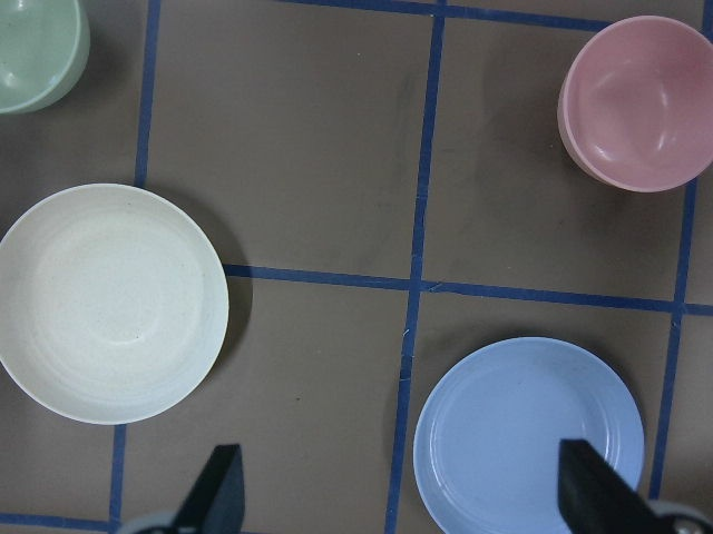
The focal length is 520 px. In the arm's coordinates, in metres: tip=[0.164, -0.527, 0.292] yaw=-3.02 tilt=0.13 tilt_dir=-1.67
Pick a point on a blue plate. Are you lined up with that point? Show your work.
Blue plate: at (496, 417)
Going straight down, the gripper lands at: (365, 336)
Gap right in the picture ≈ 0.117 m
Gap up in the picture ≈ -0.077 m
Picture right, in the arm's axes = (cos(yaw), sin(yaw)) = (cos(-3.02), sin(-3.02)) = (-0.993, -0.121)
Picture up, in the arm's axes = (-sin(yaw), cos(yaw)) = (0.121, -0.993)
Move = gap right × picture right + gap up × picture up = 0.117 × (-0.993, -0.121) + (-0.077) × (0.121, -0.993) = (-0.125, 0.062) m
New position = tip + move = (0.164, -0.527) + (-0.125, 0.062) = (0.039, -0.465) m
Length of the move = √((-0.125)² + 0.062²) = 0.140 m
Lined up (within 0.02 m)? 0.140 ≥ 0.02, so no
